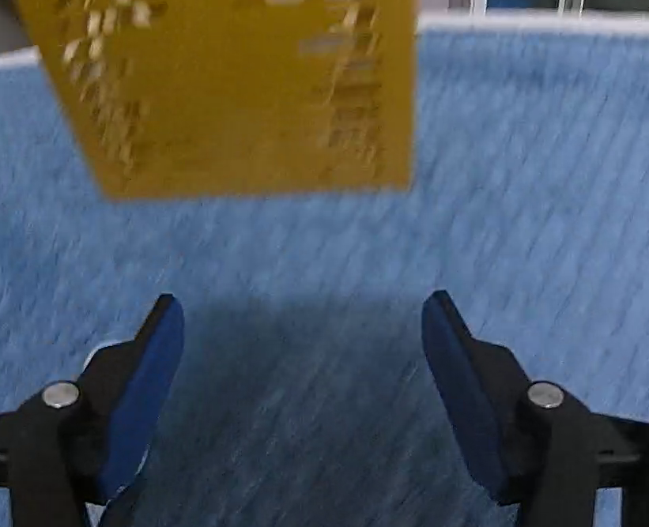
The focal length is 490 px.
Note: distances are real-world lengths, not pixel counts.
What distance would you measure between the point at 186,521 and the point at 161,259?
0.111 m

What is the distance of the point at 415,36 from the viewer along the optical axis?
0.516ft

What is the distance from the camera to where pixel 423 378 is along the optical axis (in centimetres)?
16.2

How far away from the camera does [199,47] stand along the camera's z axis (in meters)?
0.159

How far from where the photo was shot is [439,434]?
15.0 cm

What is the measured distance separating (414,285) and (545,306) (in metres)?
0.052

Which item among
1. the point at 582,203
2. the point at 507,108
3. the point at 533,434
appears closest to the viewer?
the point at 533,434

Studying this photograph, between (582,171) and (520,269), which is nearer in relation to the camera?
(520,269)

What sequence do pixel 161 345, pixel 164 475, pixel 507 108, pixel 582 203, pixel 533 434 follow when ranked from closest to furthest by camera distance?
pixel 533 434
pixel 161 345
pixel 164 475
pixel 582 203
pixel 507 108

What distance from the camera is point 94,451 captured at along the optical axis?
7.0 cm

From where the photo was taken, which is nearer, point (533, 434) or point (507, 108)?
point (533, 434)

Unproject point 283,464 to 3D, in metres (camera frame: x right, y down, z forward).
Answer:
(-0.012, 0.066, 0.147)

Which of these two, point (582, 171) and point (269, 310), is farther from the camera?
point (582, 171)

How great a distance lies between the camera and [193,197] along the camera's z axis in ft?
0.725

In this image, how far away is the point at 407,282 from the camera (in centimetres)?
18.7

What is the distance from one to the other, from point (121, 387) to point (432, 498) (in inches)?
4.00

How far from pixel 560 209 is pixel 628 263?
0.041m

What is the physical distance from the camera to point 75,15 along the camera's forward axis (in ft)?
0.474

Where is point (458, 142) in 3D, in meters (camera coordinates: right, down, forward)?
(0.067, -0.059, 0.232)

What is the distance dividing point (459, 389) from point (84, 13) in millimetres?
170

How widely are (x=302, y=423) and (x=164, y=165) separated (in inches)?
4.96

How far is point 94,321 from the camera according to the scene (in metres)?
0.183

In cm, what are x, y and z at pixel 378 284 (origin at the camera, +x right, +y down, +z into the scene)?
(2.1, 0.8, 18.7)
